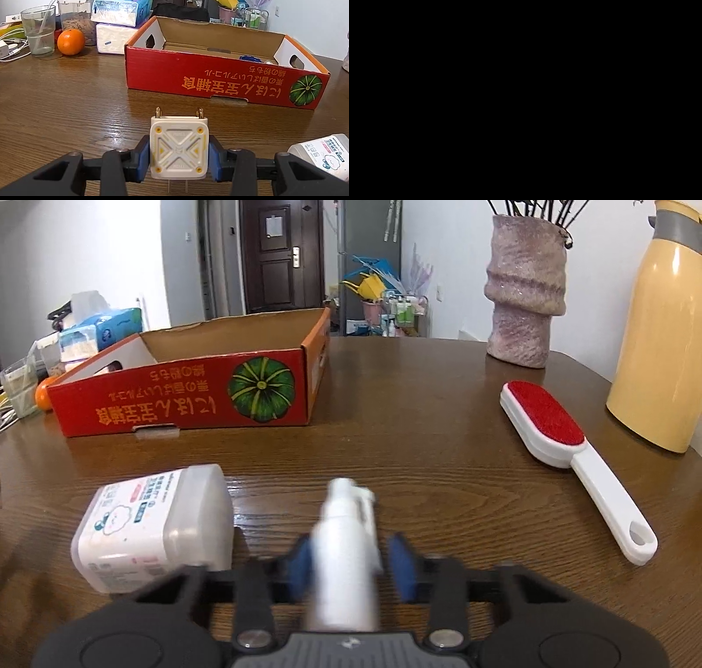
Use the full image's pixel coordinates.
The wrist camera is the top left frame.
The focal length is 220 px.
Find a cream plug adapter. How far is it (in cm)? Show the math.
Location: (179, 149)
Edge pixels: (150, 143), (208, 145)
Span in pixels = sqrt((208 - 150)^2 + (145 - 143)^2) = 58 px
Real span: about 3.4 cm
Depth = focal length * real span / span in pixels = 220 * 3.4 / 58 = 12.9 cm
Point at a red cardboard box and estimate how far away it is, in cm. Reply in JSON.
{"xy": [210, 81], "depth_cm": 32.1}
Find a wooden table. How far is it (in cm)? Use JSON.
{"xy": [49, 111], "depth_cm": 27.0}
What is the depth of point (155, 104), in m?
0.312
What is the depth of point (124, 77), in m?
0.372
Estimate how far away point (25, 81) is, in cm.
32.9
